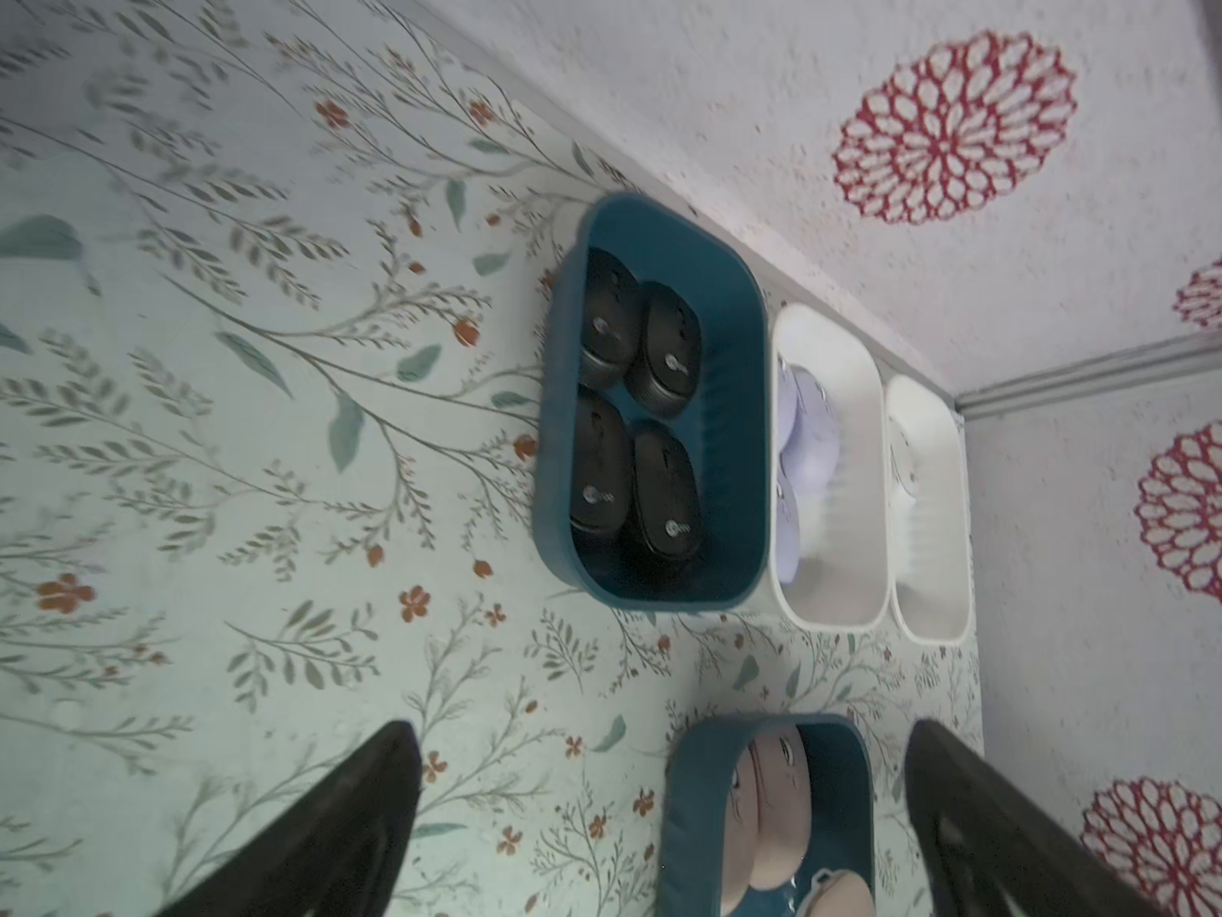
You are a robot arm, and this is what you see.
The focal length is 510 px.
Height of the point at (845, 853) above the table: 0.03 metres
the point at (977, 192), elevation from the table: 0.16 metres
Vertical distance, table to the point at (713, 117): 0.05 metres
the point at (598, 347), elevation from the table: 0.03 metres
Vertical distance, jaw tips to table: 0.23 metres
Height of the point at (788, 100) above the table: 0.10 metres
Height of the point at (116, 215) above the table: 0.00 metres
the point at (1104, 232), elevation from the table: 0.22 metres
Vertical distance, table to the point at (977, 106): 0.19 metres
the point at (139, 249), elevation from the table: 0.00 metres
